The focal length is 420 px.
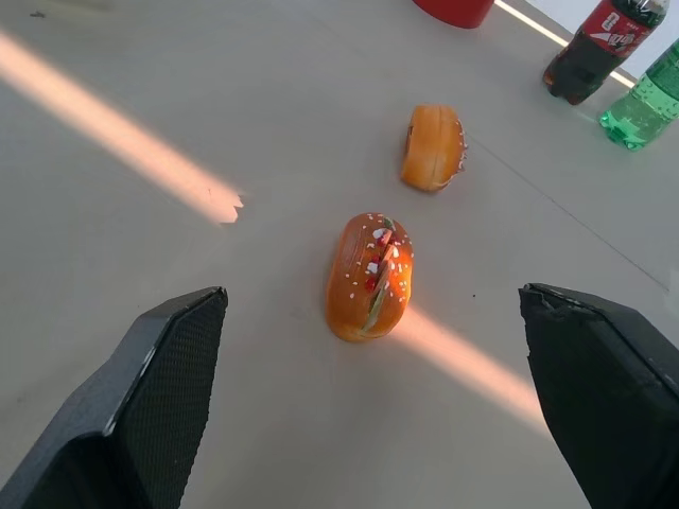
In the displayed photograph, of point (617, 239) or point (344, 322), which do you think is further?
point (617, 239)

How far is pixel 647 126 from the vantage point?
0.450 meters

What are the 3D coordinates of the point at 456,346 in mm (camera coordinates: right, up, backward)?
(72, -53, -243)

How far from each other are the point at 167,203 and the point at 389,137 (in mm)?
189

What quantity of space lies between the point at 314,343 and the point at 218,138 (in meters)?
0.154

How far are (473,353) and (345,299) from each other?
89 mm

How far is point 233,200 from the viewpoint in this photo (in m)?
0.255

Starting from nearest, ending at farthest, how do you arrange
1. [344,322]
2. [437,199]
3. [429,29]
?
1. [344,322]
2. [437,199]
3. [429,29]

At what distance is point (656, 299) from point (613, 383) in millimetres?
352

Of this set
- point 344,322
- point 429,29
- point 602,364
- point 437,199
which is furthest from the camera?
point 429,29

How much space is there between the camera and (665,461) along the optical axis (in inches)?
2.23

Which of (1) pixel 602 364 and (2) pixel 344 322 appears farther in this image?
(2) pixel 344 322

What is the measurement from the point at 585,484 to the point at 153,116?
28.8 centimetres

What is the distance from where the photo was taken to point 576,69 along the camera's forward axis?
471mm

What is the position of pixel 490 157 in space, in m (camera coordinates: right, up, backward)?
(0.143, 0.088, -0.379)

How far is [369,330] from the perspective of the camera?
214 millimetres

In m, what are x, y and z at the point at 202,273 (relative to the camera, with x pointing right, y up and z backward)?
(-0.069, -0.010, -0.220)

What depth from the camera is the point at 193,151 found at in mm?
266

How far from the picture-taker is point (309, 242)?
0.838 feet

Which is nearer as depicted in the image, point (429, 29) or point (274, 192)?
point (274, 192)

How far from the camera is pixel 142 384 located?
2.41 inches

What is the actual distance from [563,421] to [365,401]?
0.136 m

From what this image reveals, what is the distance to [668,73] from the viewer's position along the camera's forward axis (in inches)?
16.44
